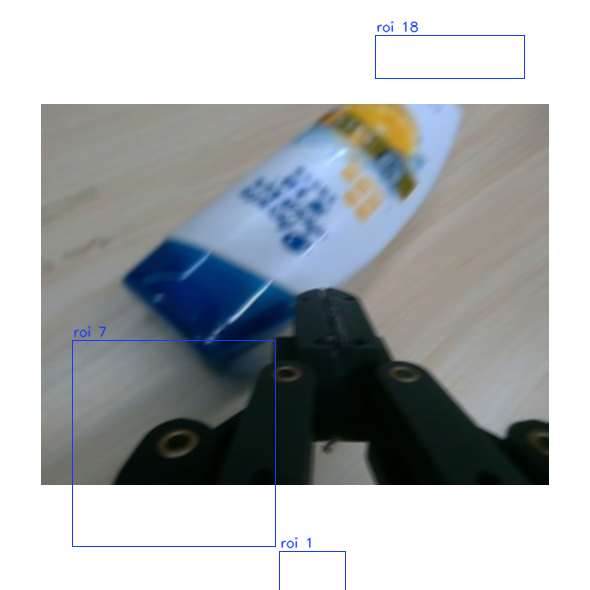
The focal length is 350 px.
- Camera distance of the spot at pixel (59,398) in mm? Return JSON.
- {"answer_mm": 120}
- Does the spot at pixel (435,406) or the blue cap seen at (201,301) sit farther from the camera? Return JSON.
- {"answer": "blue cap seen at (201,301)"}
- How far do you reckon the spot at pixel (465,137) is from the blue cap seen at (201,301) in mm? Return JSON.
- {"answer_mm": 187}
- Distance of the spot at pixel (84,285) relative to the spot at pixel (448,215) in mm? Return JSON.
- {"answer_mm": 173}
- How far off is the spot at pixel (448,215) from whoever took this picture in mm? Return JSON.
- {"answer_mm": 178}
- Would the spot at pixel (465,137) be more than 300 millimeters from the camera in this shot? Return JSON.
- {"answer": false}
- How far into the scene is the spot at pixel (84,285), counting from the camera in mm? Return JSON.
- {"answer_mm": 137}
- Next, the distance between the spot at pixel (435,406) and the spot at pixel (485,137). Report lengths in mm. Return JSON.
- {"answer_mm": 207}
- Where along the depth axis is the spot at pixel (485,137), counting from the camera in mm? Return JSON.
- {"answer_mm": 207}
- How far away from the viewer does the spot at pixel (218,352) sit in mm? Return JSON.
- {"answer_mm": 114}
